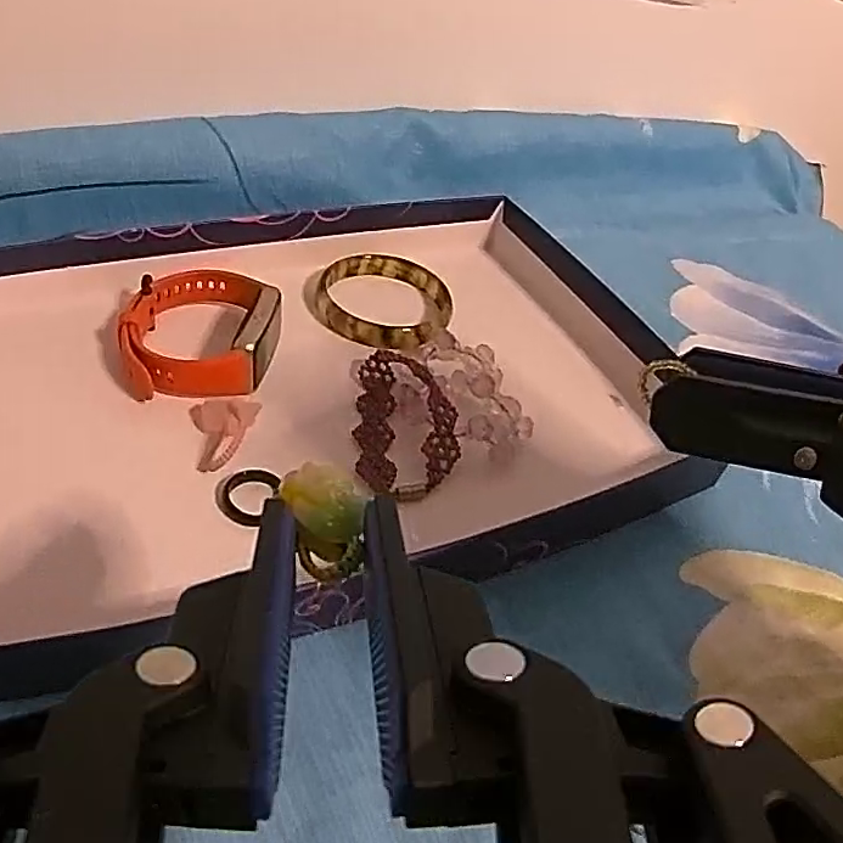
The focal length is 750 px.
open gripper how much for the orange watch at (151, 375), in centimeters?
6.1
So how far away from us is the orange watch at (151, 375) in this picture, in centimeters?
27.2
